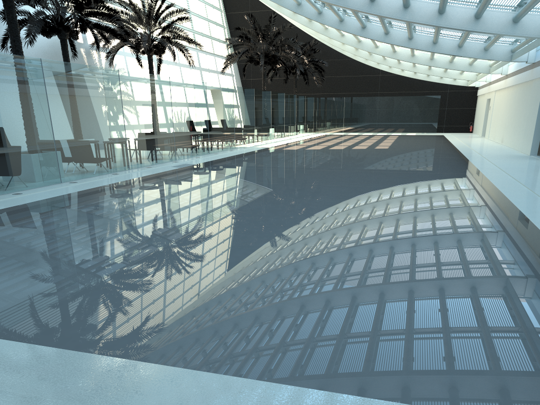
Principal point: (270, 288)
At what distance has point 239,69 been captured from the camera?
38.6m

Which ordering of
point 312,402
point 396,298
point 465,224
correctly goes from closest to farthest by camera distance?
point 312,402 < point 396,298 < point 465,224

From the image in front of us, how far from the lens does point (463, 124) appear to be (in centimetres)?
3514

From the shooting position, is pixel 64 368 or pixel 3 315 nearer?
pixel 64 368

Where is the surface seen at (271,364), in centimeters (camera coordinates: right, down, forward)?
(1, 50, 302)

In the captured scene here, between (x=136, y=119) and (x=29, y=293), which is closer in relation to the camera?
(x=29, y=293)

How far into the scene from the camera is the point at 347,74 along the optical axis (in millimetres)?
36315

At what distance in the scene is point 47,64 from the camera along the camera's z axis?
33.0ft

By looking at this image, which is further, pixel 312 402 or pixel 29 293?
pixel 29 293

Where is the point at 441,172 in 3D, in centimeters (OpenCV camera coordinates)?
(466, -314, 1252)

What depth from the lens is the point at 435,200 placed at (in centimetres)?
861

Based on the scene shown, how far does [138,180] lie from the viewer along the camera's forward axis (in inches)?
453

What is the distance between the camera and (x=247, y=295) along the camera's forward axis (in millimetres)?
4175

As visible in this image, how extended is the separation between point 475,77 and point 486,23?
18.3m

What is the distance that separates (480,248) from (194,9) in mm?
33371

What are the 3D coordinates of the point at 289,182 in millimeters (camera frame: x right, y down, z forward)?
(458, -2507, 10941)

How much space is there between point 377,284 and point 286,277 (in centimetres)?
90

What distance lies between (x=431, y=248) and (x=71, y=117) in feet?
30.4

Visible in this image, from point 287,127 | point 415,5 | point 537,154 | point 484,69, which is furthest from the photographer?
point 287,127

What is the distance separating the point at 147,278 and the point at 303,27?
1214 inches

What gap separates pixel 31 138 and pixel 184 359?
353 inches

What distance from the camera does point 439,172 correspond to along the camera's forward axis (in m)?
12.5

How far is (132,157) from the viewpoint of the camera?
13.4 meters
